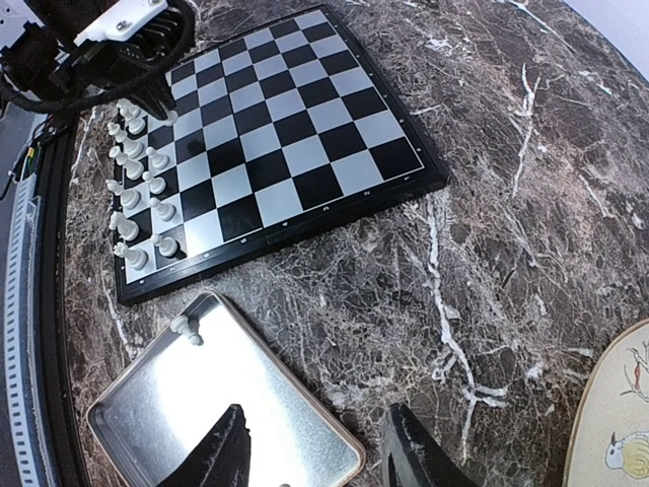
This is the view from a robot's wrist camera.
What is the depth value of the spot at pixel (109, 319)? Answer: 0.273 m
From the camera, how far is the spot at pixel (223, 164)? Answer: 0.284 m
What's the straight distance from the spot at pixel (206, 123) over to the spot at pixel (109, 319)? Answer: 0.204 m
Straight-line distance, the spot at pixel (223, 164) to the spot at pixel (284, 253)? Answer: 0.094 m
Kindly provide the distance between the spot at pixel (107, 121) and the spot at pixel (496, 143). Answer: 0.447 m
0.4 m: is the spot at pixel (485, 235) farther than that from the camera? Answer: no
